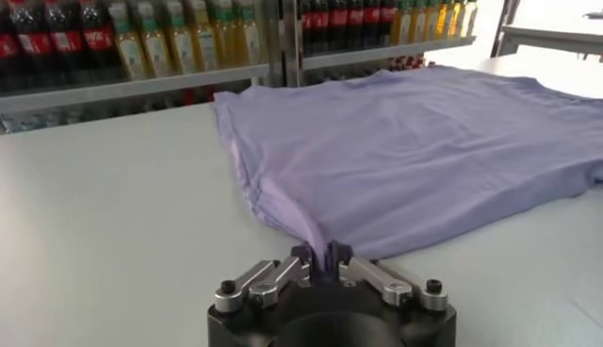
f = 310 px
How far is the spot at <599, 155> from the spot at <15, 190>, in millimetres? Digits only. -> 620
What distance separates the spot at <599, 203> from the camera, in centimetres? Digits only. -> 28.3
